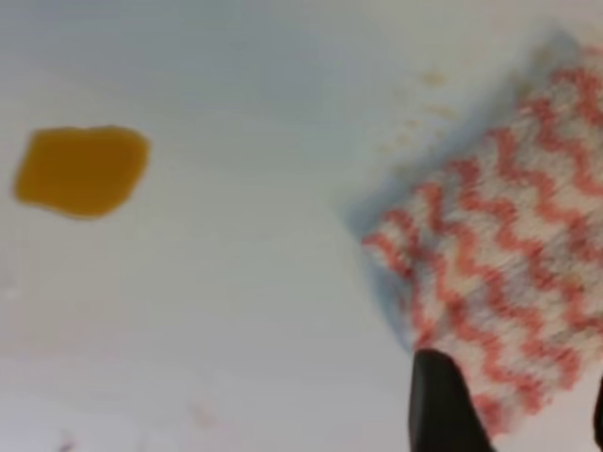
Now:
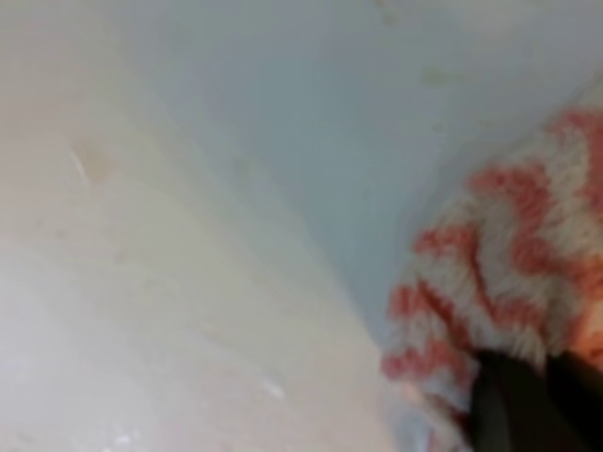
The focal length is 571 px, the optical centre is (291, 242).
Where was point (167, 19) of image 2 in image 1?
out of view
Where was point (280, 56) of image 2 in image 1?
out of view
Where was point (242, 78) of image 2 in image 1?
out of view
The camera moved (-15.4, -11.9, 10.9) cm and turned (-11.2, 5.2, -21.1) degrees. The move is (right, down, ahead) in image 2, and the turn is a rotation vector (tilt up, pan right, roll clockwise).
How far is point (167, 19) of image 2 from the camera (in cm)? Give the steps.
Match in image 1: out of view, so can't triangulate
Estimated depth ≈ 11.3 cm
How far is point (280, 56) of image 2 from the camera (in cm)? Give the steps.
Match in image 1: out of view, so can't triangulate
Estimated depth ≈ 11.2 cm
